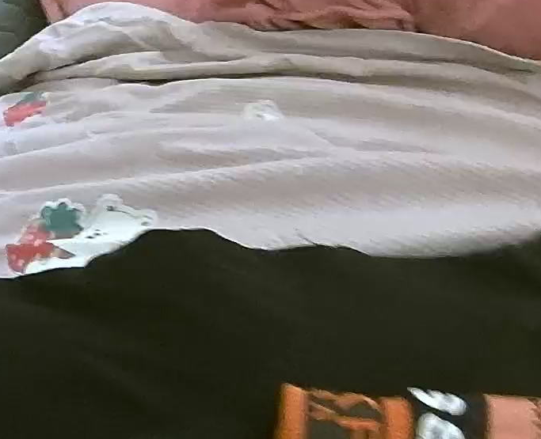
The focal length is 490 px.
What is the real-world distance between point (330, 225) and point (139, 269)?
0.373 ft

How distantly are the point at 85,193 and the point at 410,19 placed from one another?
33.5cm

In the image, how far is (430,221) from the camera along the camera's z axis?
10.95 inches

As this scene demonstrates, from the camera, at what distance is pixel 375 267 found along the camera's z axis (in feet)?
0.803

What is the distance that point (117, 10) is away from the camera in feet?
1.753

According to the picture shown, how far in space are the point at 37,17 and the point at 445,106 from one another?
59.8 centimetres

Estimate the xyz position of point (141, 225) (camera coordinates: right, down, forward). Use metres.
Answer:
(-0.081, 0.002, 0.301)

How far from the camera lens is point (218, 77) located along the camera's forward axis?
0.484m

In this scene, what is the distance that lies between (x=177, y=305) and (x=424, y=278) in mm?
123

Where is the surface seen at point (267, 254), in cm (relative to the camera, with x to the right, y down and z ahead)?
(-0.2, 1.8, 25.9)

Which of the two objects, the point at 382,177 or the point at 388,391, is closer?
the point at 388,391

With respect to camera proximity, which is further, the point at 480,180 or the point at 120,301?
the point at 480,180

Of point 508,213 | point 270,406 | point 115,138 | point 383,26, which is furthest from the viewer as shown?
point 383,26

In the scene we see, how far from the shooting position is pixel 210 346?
0.668 feet

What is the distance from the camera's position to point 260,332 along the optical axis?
0.690 feet

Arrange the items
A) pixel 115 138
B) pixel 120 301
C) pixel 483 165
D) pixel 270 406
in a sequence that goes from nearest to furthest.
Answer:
pixel 270 406
pixel 120 301
pixel 483 165
pixel 115 138

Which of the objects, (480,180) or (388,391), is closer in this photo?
(388,391)

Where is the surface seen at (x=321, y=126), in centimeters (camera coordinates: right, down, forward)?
(4.2, -7.4, 38.3)

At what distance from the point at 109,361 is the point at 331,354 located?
0.322 feet

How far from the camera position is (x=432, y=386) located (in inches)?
7.26

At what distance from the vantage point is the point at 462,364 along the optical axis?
0.629 feet

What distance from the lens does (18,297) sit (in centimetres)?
25.0

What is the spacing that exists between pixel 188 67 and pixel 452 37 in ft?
0.869
